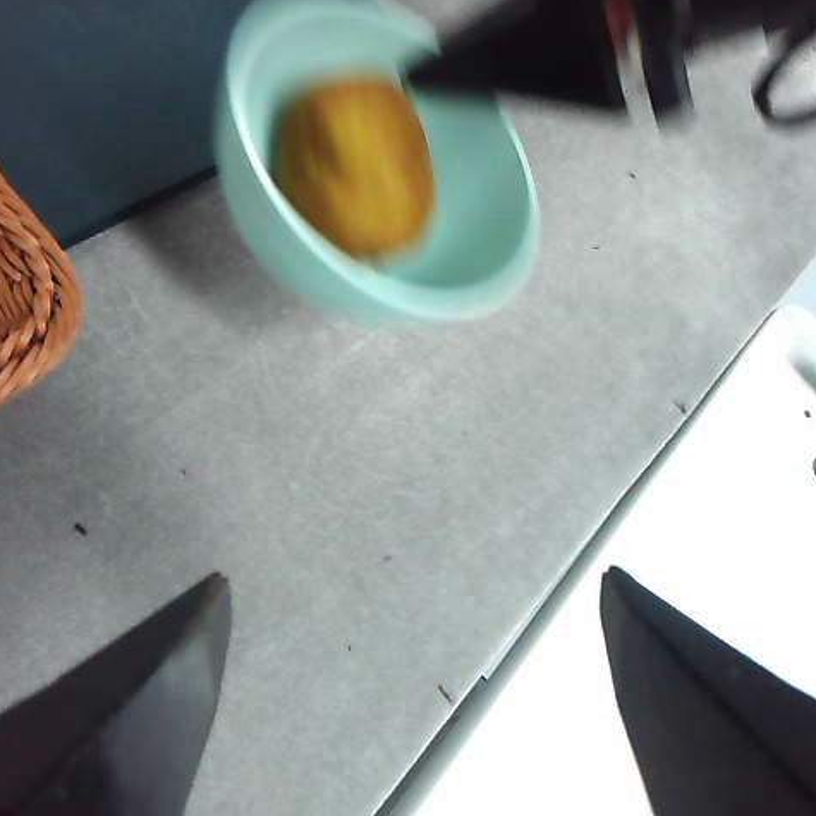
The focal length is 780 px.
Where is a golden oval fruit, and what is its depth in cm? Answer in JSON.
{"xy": [356, 164], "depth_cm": 30.4}
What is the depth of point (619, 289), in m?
0.460
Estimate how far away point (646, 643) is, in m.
0.100
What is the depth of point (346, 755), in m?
0.301
